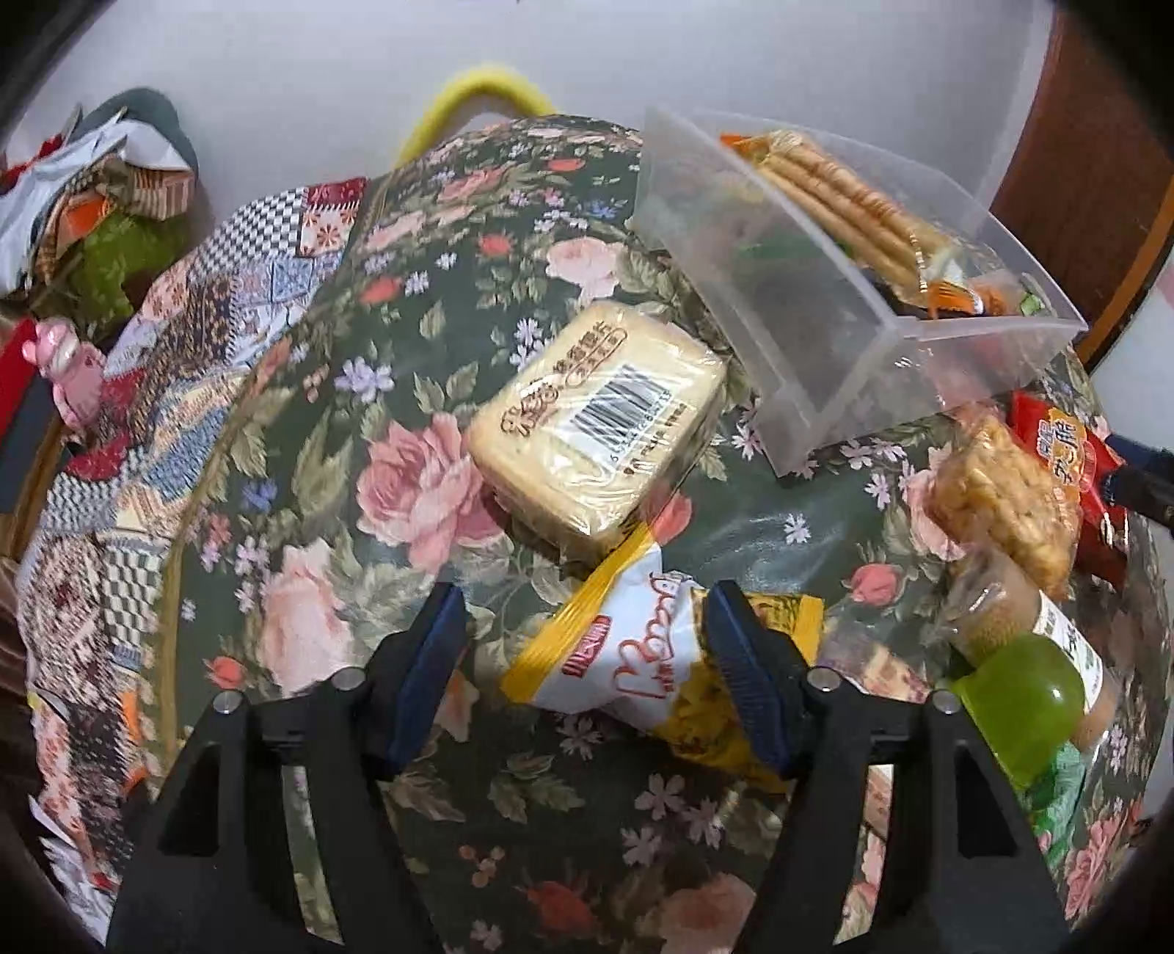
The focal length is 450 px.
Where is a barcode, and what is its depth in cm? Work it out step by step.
Position in the image: (605, 428)
Edge pixels: (593, 395), (641, 434)
Apparent span = sqrt((641 - 593)^2 + (434 - 395)^2) = 62 px
Real span ≈ 1.9 cm
Distance = focal length * real span / apparent span = 450 * 1.9 / 62 = 13.8 cm
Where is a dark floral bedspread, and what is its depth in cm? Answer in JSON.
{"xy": [340, 494], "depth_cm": 14.5}
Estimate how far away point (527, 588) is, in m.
0.14
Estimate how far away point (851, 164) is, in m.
0.18
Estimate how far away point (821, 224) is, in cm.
11.6
